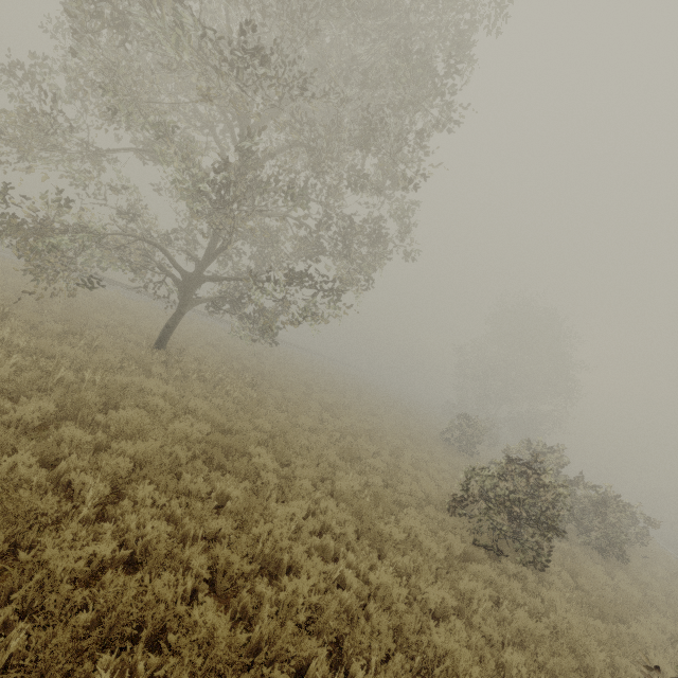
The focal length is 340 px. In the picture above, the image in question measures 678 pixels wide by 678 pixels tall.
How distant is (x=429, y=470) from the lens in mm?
14414

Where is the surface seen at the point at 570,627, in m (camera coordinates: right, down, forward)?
(4.48, 5.59, 6.57)

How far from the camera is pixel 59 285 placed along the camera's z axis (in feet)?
56.9

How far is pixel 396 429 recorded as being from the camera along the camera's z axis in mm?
21188

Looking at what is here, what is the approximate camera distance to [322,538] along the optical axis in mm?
6465

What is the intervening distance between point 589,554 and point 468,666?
44.0ft

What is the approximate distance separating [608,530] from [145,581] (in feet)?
56.2

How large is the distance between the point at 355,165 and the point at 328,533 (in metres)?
12.6

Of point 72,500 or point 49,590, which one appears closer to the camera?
point 49,590

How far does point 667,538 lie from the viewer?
2755cm

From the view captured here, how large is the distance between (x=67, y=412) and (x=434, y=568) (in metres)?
8.27

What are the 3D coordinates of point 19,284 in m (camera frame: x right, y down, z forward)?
(-13.15, -2.25, 13.95)

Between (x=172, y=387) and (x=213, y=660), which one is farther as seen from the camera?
(x=172, y=387)

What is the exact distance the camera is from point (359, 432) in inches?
608

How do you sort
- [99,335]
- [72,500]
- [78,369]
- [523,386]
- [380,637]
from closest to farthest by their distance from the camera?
[380,637] < [72,500] < [78,369] < [99,335] < [523,386]

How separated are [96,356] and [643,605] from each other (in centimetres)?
1772

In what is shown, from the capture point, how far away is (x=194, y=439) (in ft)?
27.2

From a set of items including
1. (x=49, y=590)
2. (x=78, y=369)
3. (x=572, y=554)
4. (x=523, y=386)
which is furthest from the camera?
(x=523, y=386)

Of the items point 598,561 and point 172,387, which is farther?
point 598,561

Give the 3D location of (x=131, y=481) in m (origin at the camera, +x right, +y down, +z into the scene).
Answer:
(-3.48, 2.40, 5.70)

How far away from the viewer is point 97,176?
1266 cm

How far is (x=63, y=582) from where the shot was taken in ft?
11.2
